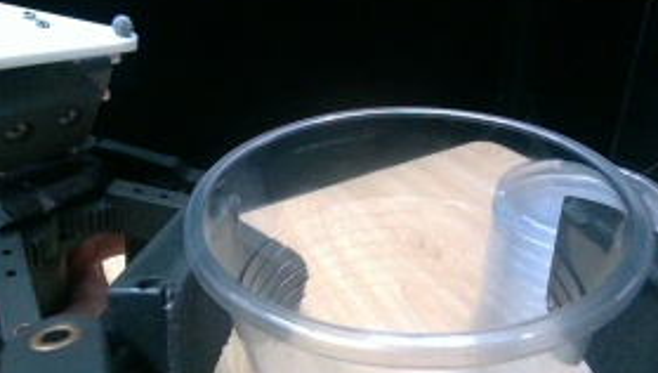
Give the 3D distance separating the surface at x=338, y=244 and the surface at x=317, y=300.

16 millimeters.

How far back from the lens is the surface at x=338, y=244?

138 millimeters.

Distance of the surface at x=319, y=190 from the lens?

131 millimeters.

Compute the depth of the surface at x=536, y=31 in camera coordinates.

1329 millimeters.

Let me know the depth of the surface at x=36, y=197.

180 millimeters.

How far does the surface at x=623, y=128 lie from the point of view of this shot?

1294 millimeters.

